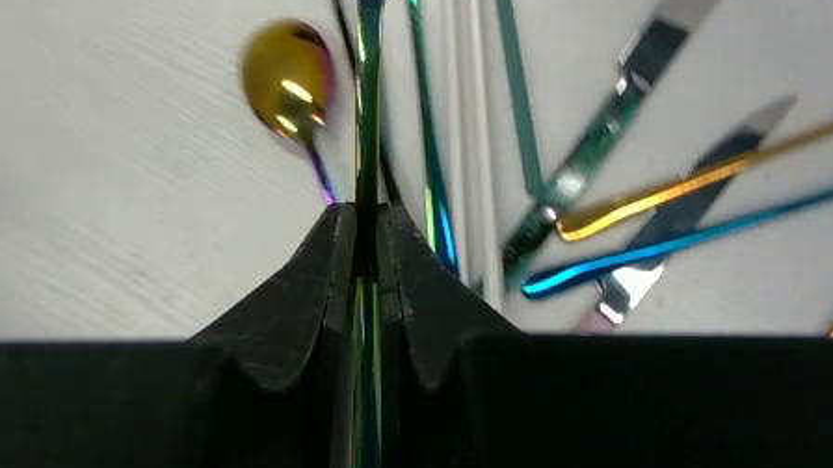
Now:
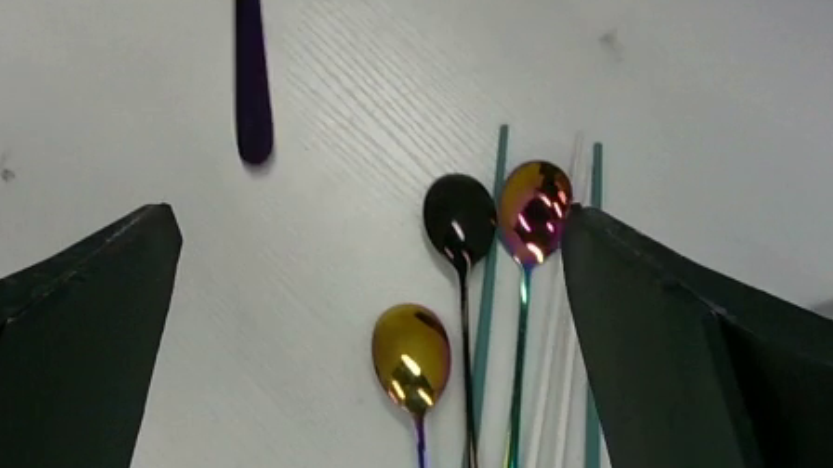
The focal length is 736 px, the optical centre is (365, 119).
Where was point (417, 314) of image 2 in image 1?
[289, 31]
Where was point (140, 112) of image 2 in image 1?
out of view
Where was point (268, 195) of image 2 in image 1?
out of view
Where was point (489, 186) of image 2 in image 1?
out of view
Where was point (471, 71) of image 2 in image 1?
out of view
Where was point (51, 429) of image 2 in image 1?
on the gripper
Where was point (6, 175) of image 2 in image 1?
out of view
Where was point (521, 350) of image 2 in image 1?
[415, 36]
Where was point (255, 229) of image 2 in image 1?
out of view
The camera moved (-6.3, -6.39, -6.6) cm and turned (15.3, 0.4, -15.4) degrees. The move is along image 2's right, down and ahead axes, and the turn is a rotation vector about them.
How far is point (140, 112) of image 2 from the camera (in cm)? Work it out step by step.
Match in image 1: out of view, so can't triangulate
Depth by eye ≈ 42.1 cm
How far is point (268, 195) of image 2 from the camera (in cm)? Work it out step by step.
Match in image 1: out of view, so can't triangulate
Depth by eye ≈ 40.3 cm
